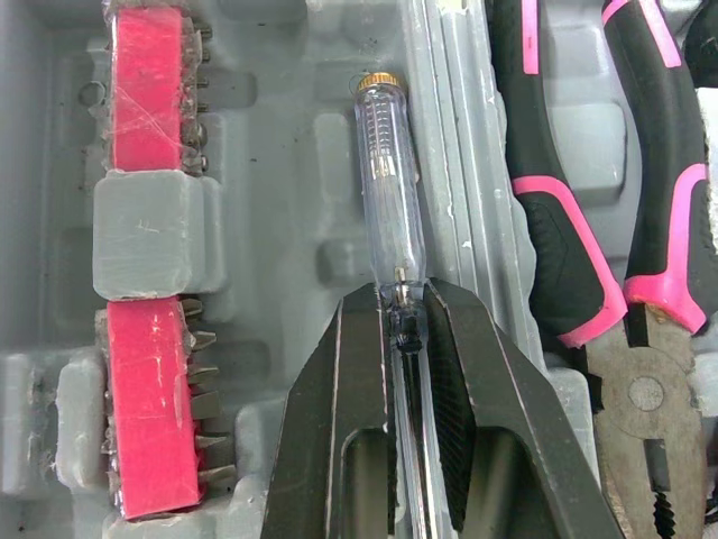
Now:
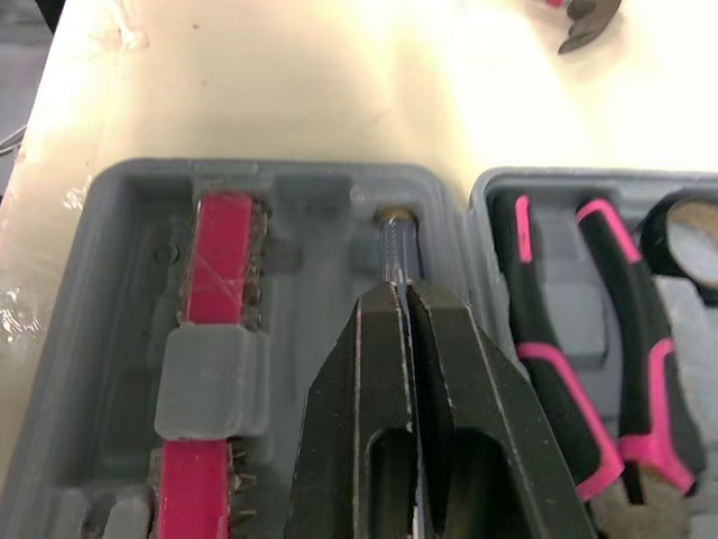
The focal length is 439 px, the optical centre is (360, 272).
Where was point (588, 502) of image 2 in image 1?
[583, 347]
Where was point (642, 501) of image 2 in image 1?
[644, 342]
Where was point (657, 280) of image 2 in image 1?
[700, 93]
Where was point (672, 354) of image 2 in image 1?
[705, 181]
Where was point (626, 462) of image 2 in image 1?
[631, 303]
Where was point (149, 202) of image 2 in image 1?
[59, 27]
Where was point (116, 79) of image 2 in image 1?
out of view
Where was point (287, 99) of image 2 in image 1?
out of view
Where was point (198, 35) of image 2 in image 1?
out of view
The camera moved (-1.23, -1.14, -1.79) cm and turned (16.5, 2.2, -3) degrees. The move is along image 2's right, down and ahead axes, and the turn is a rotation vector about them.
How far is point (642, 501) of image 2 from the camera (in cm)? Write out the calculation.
In image 1: (644, 342)
Lens distortion: small
With the camera's turn undone = (644, 342) rotated by (-16.5, -2.2, 3) degrees = (639, 494)
Disparity in y = 494 - 501 = -7 px, too small to triangulate
Estimated depth ≈ 11.0 cm
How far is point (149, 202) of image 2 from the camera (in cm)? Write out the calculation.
In image 1: (59, 27)
Lens distortion: small
With the camera's turn undone = (59, 27) rotated by (-16.5, -2.2, 3) degrees = (78, 156)
Disparity in x = 78 - 149 = -71 px
Pixels from centre = 78 - 360 = -282 px
Depth = (focal length × move right - pixels from centre × move ahead) / disparity = (439 × (-1.23) - (-282) × (-1.79)) / (-71) = (-539.97 - 504.78) / (-71) = -1044.75 / (-71) = 14.7 cm
